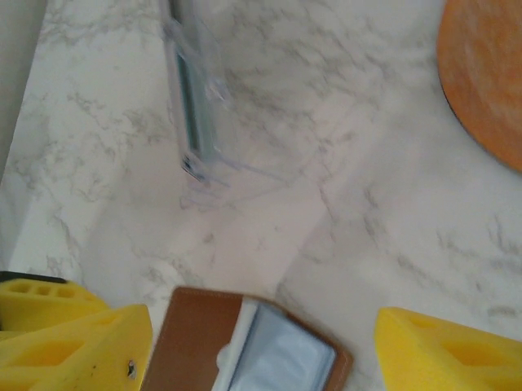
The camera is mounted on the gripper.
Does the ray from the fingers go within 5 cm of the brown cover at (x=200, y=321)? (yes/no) No.
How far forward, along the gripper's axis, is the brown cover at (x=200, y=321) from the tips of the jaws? Around 10.6 cm to go.
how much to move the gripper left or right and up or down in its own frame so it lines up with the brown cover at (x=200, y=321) You'd move 4.6 cm left and 10.8 cm down.
